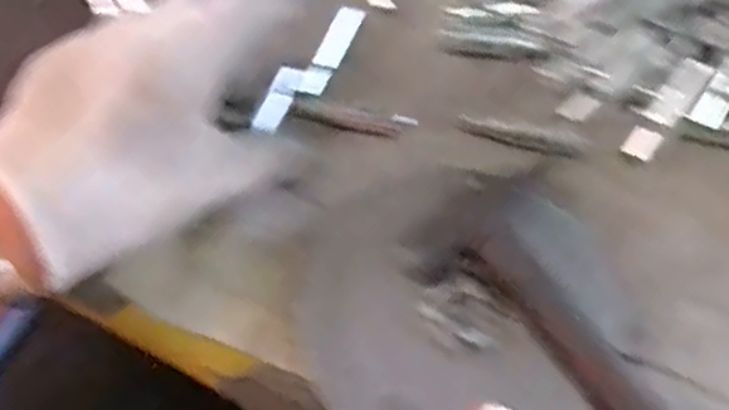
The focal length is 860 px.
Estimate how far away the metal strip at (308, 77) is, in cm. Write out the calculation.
Opposite edges: (251, 128), (366, 14)
Real span ~ 7.5 cm
Span in pixels = sqrt((366 - 251)**2 + (128 - 14)**2) = 162 px
Depth = focal length * real span / span in pixels = 860 * 7.5 / 162 = 39.8 cm
